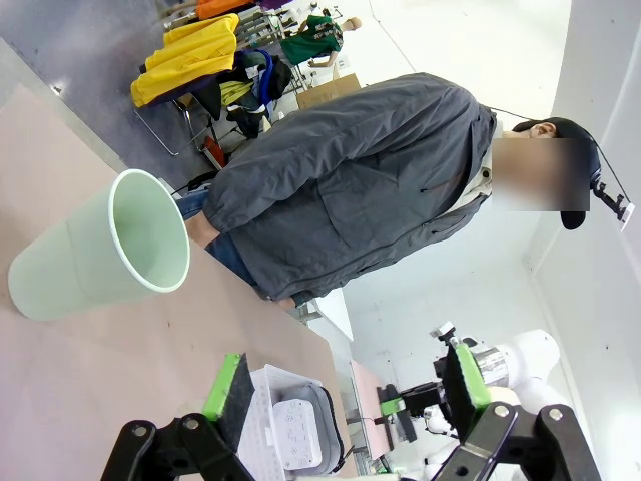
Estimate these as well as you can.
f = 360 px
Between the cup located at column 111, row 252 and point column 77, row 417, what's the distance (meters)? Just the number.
0.19
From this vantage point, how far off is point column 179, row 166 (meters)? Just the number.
2.19
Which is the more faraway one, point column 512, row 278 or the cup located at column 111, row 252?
point column 512, row 278
